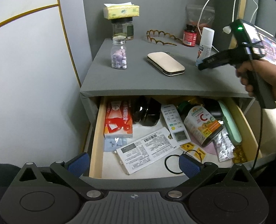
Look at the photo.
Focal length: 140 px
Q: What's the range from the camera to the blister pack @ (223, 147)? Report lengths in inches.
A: About 14.4 inches from the camera.
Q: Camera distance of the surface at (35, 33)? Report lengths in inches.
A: The depth is 10.7 inches.
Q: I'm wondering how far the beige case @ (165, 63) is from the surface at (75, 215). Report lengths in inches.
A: My estimate is 16.2 inches.
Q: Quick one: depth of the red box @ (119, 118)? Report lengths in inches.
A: 16.0 inches from the camera.
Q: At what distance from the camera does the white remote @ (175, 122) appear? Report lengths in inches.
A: Maybe 15.9 inches.
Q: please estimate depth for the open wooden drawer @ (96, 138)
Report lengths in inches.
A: Close to 13.5 inches.
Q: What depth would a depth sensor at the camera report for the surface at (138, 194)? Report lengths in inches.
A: Close to 2.3 inches.
